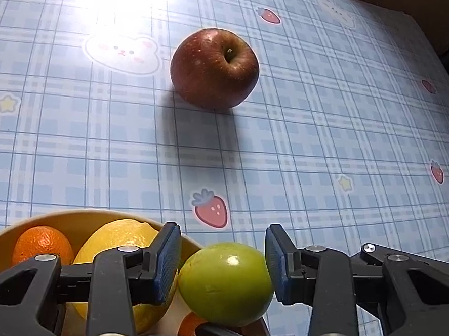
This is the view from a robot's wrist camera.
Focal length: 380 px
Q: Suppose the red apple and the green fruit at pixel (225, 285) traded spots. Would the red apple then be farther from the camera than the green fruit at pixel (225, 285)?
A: no
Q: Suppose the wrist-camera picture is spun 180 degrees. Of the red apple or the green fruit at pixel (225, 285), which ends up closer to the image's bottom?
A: the red apple
